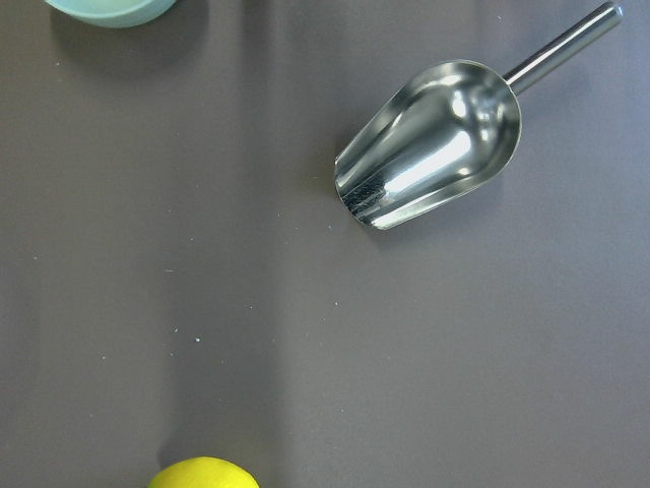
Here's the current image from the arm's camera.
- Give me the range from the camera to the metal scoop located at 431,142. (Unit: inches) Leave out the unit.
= 14.1
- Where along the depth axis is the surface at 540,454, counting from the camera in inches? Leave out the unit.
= 14.8
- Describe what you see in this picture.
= A shiny metal scoop lies on a dark grey surface, with part of a pale blue-green rounded object at the top left and part of a smooth yellow object at the bottom edge.
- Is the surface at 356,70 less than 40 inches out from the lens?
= Yes
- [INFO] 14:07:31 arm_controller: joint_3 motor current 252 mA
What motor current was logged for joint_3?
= The logged motor current for joint_3 was 252 mA.
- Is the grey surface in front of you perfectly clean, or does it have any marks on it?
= It is dotted with small pale specks.
